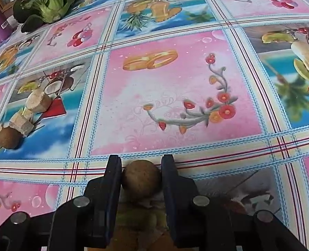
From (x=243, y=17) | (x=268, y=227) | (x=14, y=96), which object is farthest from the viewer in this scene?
(x=14, y=96)

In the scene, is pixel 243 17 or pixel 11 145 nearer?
pixel 11 145

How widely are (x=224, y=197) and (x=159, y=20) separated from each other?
0.215 m

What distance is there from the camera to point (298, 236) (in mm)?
84

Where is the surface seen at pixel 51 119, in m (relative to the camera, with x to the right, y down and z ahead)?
(-0.097, -0.004, 0.184)

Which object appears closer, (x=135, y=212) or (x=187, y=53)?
(x=135, y=212)

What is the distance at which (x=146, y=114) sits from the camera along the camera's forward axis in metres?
0.160

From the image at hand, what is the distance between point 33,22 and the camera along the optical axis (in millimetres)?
345

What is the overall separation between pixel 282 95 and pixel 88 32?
254mm

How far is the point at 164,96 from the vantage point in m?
0.167

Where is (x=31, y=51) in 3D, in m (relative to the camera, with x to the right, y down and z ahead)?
(-0.206, -0.120, 0.296)

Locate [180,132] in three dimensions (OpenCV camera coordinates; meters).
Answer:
(0.018, 0.005, 0.144)

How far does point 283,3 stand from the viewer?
0.683ft

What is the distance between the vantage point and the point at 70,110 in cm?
18.4

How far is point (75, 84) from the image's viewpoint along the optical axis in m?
0.204

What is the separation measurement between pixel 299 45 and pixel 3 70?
0.427 meters

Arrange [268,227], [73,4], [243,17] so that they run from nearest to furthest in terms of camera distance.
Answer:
[268,227] < [243,17] < [73,4]

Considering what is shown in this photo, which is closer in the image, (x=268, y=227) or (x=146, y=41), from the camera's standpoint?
(x=268, y=227)

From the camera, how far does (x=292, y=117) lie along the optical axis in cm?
12.6

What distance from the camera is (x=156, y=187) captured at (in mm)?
116

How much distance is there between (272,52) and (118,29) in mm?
186

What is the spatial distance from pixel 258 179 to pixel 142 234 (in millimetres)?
73

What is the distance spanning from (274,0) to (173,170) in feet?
0.881
